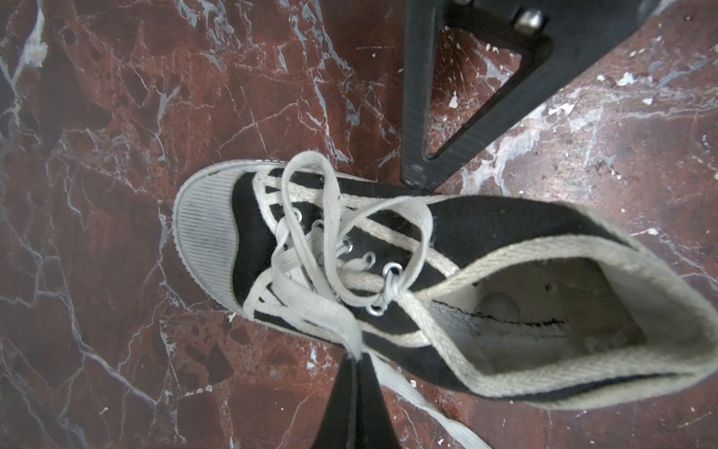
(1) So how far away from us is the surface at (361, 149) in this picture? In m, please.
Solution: 0.161 m
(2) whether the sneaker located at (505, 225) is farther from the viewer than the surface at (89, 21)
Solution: no
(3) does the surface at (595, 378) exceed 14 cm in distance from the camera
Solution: no
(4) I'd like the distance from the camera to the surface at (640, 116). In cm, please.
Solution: 13.5 cm
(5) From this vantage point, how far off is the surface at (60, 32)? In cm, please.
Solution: 18.8 cm
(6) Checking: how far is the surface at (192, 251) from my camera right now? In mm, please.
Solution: 145 mm
